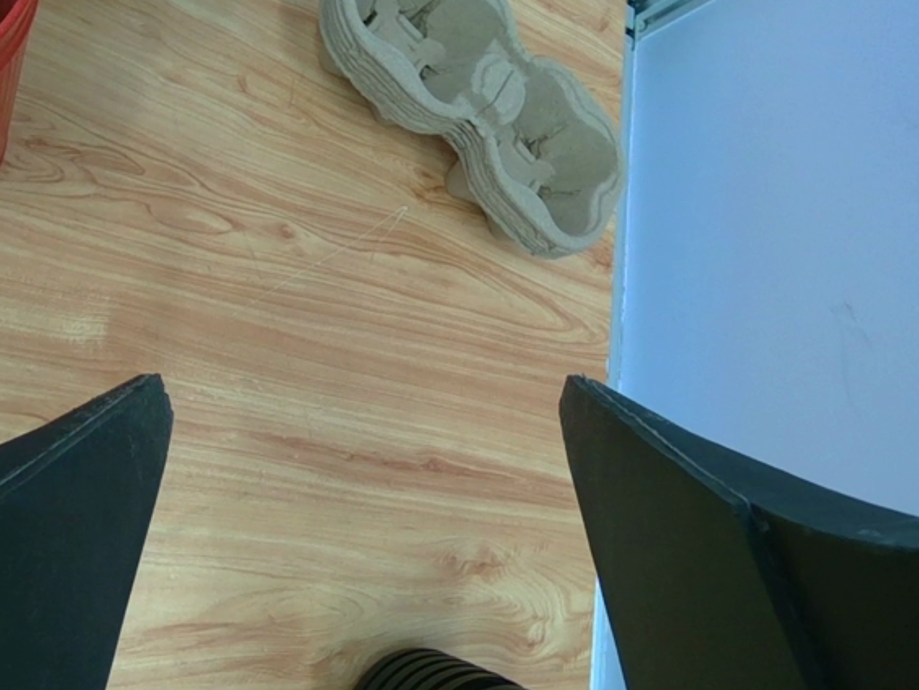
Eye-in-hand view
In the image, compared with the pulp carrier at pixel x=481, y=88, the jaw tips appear lower.
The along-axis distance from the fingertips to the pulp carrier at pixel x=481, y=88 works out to 25.8 centimeters.
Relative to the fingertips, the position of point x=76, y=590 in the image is lower.
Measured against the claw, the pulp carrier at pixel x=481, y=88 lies right.
